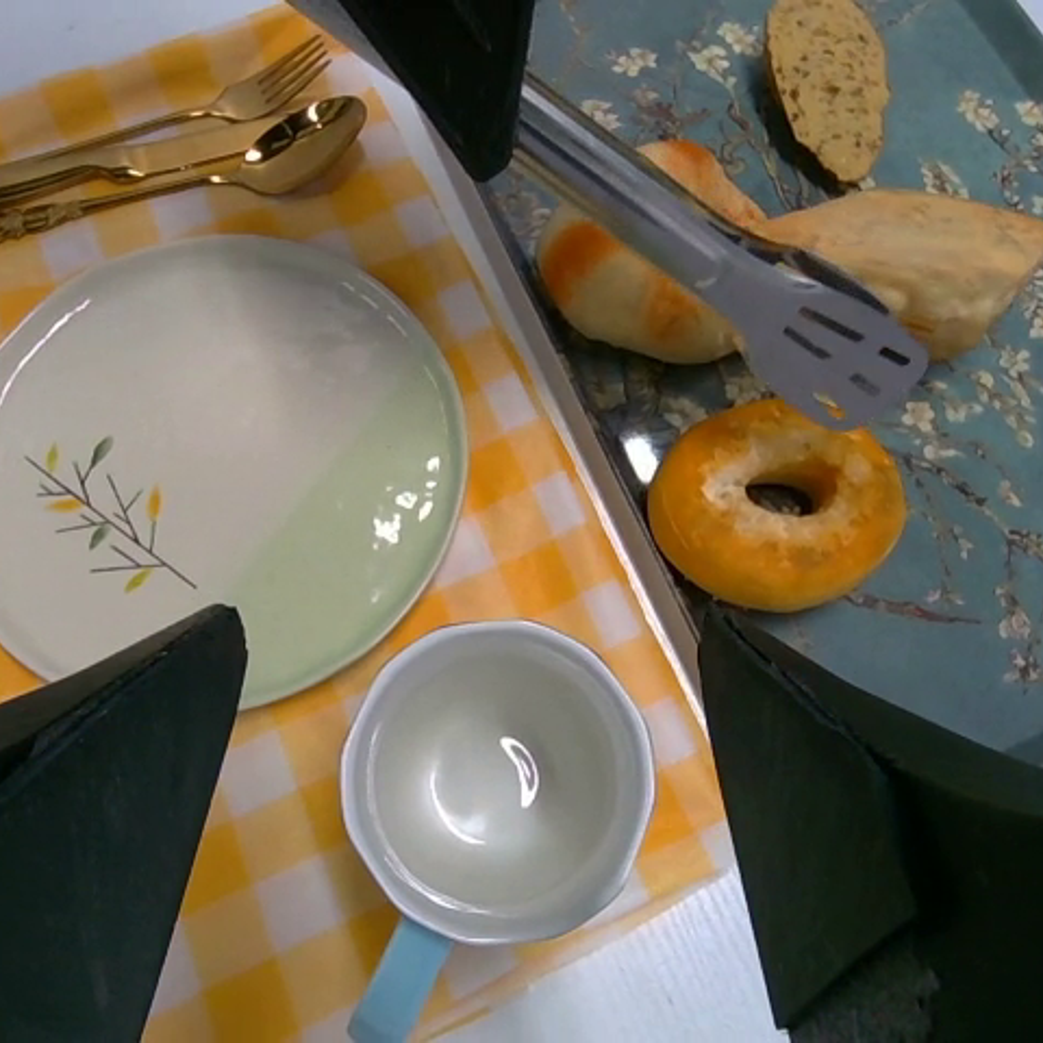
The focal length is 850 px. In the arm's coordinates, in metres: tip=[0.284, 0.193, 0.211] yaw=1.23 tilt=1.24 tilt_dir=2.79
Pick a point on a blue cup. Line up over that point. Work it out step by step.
Blue cup: pixel (498, 783)
Spot straight below the gripper: (461, 741)
Gap right in the image ≈ 0.014 m
Gap up in the image ≈ -0.014 m
Image right, in the arm's axes = (cos(yaw), sin(yaw)) = (cos(1.23), sin(1.23)) = (0.334, 0.942)
Image up, in the arm's axes = (-sin(yaw), cos(yaw)) = (-0.942, 0.334)
Move = gap right · image right + gap up · image up = 0.014 · (0.334, 0.942) + (-0.014) · (-0.942, 0.334) = (0.018, 0.009) m
Goal = tip + move = (0.284, 0.193) + (0.018, 0.009) = (0.302, 0.202) m
Length of the move = √(0.018² + 0.009²) = 0.02012 m
Already lined up (within 0.02 m)? 0.02012 ≥ 0.02, so no
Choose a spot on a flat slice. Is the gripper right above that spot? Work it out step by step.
Flat slice: pixel (826, 79)
Spot straight below the gripper: (461, 741)
Gap right in the image ≈ 0.166 m
Gap up in the image ≈ 0.312 m
Image right, in the arm's axes = (cos(yaw), sin(yaw)) = (cos(1.23), sin(1.23)) = (0.334, 0.942)
Image up, in the arm's axes = (-sin(yaw), cos(yaw)) = (-0.942, 0.334)
Move = gap right · image right + gap up · image up = 0.166 · (0.334, 0.942) + 0.312 · (-0.942, 0.334) = (-0.238, 0.261) m
Goal = tip + move = (0.284, 0.193) + (-0.238, 0.261) = (0.046, 0.454) m
Length of the move = √((-0.238)² + 0.261²) = 0.353 m
Lined up (within 0.02 m)? 0.353 ≥ 0.02, so no
